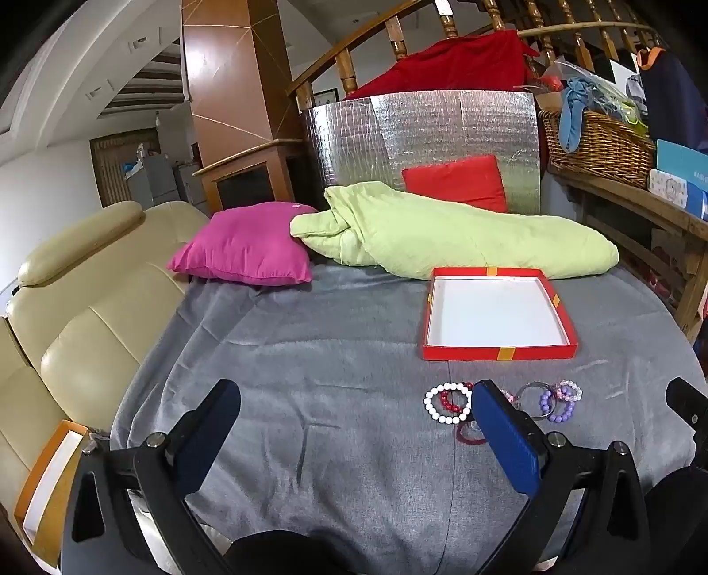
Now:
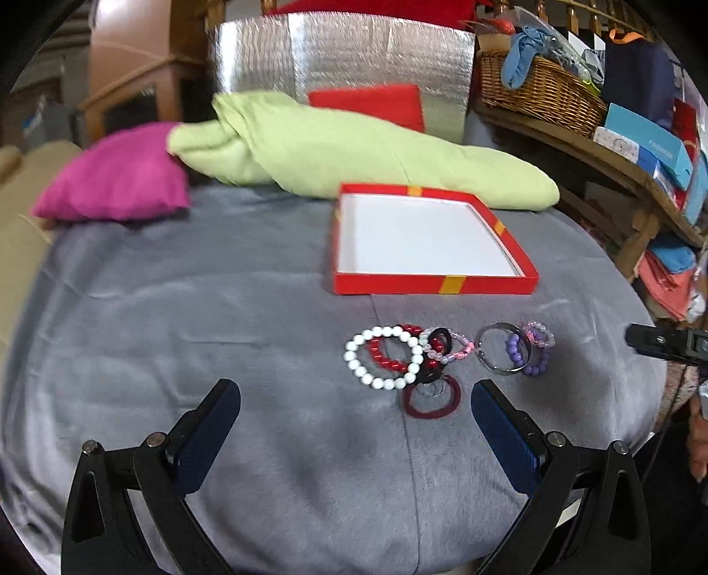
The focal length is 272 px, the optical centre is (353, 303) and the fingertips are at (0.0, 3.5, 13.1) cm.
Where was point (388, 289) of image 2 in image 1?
[460, 357]
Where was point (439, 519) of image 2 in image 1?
[465, 514]
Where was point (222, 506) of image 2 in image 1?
[327, 486]
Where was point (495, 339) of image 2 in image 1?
[532, 394]
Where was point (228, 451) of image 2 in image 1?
[338, 453]
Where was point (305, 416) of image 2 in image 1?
[393, 436]
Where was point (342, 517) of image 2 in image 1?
[402, 501]
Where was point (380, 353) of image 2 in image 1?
[447, 400]
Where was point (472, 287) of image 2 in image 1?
[522, 355]
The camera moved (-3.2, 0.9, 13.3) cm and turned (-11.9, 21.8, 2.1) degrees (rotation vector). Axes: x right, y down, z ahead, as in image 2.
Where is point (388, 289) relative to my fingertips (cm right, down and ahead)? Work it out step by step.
Match in image 1: (460, 357)
Lens distortion: too large to triangulate
Estimated depth ≈ 29.8 cm
Right of the camera = (x - centre x) · depth / focal length = (388 - 353) · 29.8 / 272 = 3.8 cm
Down from the camera = (y - centre y) · depth / focal length = (289 - 303) · 29.8 / 272 = -1.5 cm
Offset = (right, down, depth) - fingertips = (3.8, -1.5, 29.8) - (0.0, 3.5, 13.1) = (3.8, -5.0, 16.7) cm
Between the fingers? no
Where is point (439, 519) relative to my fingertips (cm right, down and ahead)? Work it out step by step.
Match in image 1: (465, 514)
Lens distortion: too large to triangulate
Estimated depth ≈ 14.7 cm
Right of the camera ≈ 6.4 cm
Down from the camera ≈ 16.1 cm
Offset = (right, down, depth) - fingertips = (6.4, 16.1, 14.7) - (0.0, 3.5, 13.1) = (6.4, 12.6, 1.6) cm
Between the fingers? no
